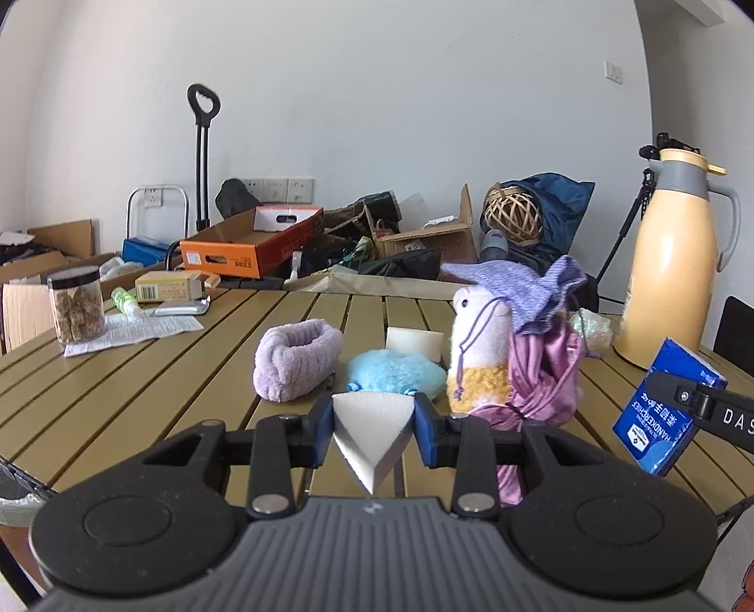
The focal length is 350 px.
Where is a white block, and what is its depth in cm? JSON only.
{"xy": [415, 342], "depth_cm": 35.5}
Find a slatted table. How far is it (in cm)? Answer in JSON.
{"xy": [142, 391], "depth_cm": 28.4}
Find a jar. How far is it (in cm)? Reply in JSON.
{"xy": [78, 304], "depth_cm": 34.8}
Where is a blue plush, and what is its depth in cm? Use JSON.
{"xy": [396, 374], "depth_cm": 28.2}
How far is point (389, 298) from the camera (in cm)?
64.9
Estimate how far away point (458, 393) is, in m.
0.26
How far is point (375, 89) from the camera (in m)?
1.02
